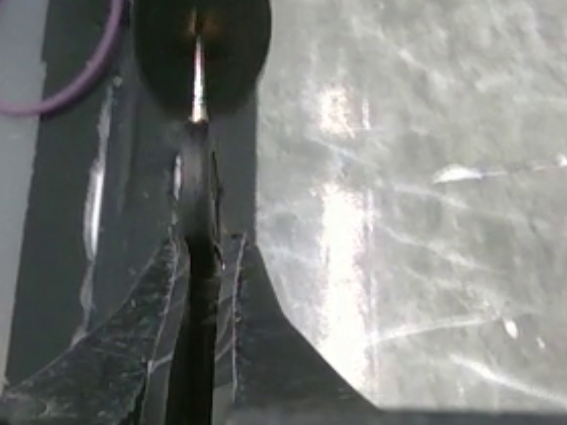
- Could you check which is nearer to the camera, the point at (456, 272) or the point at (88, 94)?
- The point at (456, 272)
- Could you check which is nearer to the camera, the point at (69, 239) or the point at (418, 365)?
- The point at (418, 365)
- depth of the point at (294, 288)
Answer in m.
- 0.44 m
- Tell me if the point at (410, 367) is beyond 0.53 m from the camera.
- Nope
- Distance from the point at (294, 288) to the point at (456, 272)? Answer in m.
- 0.09 m
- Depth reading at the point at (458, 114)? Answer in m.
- 0.45 m
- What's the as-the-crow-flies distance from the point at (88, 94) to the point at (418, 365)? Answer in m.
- 0.29 m
